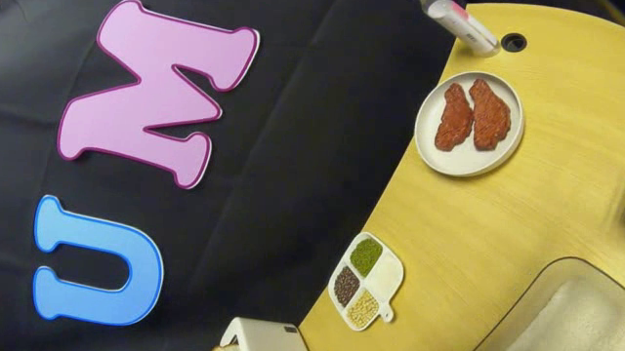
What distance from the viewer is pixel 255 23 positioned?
0.545 m

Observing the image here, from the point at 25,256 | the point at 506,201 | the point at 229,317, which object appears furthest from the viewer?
the point at 229,317

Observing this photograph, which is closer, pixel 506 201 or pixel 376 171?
pixel 506 201

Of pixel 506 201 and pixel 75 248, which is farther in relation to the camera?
pixel 75 248

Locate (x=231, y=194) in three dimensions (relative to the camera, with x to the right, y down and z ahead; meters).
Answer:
(-0.155, 0.040, 0.593)

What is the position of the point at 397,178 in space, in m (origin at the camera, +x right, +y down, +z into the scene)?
(0.164, 0.002, 0.592)

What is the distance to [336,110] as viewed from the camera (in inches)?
24.99

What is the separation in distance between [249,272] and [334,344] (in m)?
0.254

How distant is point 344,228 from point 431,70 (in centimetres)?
49.2

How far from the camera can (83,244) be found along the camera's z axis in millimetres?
484

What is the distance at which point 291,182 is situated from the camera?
632 mm

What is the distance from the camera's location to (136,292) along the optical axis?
536 mm

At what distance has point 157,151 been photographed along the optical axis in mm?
525

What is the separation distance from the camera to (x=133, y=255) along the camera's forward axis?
532 millimetres

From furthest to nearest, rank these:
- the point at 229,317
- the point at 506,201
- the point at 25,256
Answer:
1. the point at 229,317
2. the point at 25,256
3. the point at 506,201

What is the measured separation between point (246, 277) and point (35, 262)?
0.475 m

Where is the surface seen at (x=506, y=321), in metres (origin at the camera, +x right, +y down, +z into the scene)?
(0.247, 0.174, 0.289)

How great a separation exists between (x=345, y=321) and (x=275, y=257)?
0.217 metres

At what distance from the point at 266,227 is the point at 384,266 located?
0.258 metres

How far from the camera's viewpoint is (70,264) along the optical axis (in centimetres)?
47.3

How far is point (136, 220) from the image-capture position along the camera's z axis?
53.0 centimetres

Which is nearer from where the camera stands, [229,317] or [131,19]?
[131,19]

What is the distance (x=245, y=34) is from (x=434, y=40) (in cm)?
46.5
